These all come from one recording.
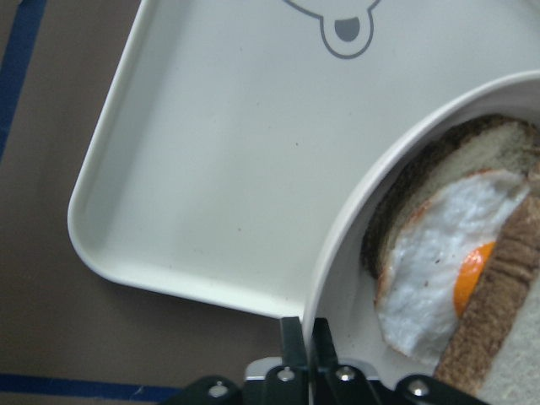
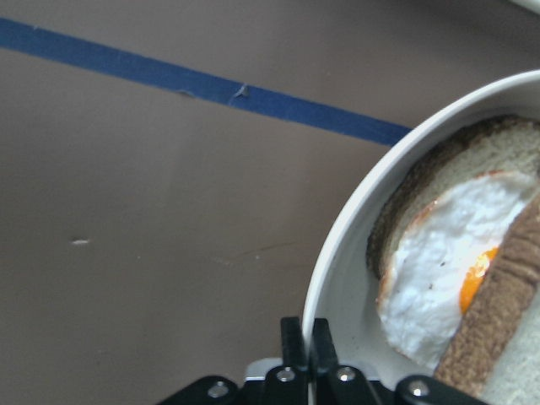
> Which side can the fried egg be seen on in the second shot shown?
right
